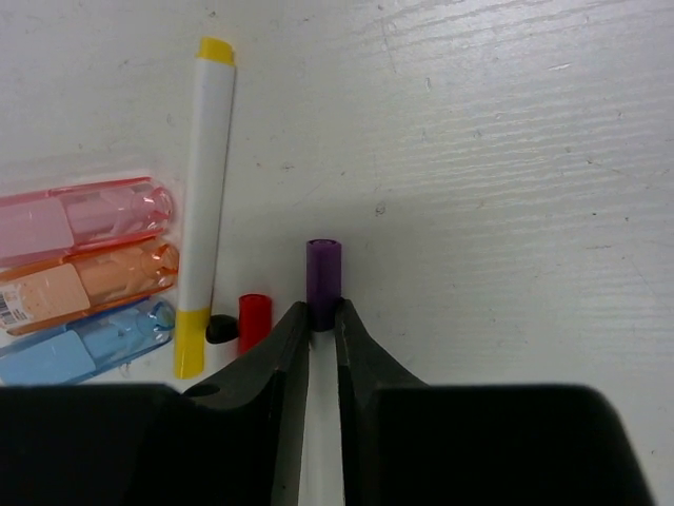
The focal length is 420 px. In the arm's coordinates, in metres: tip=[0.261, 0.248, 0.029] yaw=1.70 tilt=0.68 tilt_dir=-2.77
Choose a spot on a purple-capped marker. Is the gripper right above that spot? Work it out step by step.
Purple-capped marker: at (322, 269)
Going straight down, the gripper lands at: (324, 309)
Gap right in the picture ≈ 0.002 m
Gap up in the picture ≈ 0.016 m
Picture right, in the arm's axes = (cos(yaw), sin(yaw)) = (cos(1.70), sin(1.70)) = (-0.129, 0.992)
Picture up, in the arm's axes = (-sin(yaw), cos(yaw)) = (-0.992, -0.129)
Move = gap right · picture right + gap up · picture up = 0.002 · (-0.129, 0.992) + 0.016 · (-0.992, -0.129) = (-0.016, 0.000) m
New position = tip + move = (0.261, 0.248) + (-0.016, 0.000) = (0.245, 0.248) m
Distance to move = √((-0.016)² + 0.000²) = 0.016 m
Lined up (within 0.02 m)? 0.016 < 0.02, so yes
